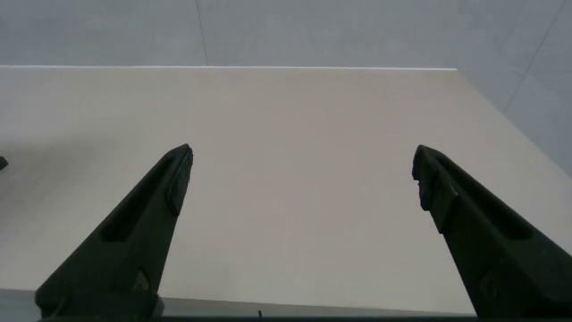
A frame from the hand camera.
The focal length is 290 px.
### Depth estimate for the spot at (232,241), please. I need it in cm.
Roughly 34.4 cm.

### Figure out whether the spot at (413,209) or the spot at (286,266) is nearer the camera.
The spot at (286,266) is nearer.

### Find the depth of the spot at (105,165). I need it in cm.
About 43.8 cm from the camera.

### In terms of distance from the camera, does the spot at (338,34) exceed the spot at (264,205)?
yes

